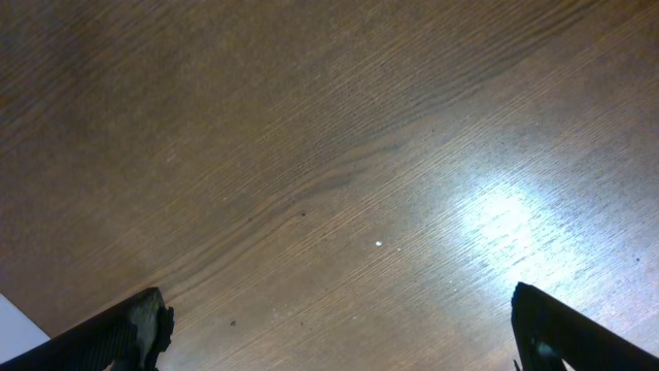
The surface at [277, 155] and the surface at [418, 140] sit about 4 in from each other.
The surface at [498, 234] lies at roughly 11 in from the camera.
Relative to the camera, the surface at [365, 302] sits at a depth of 12 in.
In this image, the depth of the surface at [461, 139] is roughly 11 in.
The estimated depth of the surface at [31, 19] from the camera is 9 in.
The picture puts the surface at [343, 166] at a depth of 11 in.
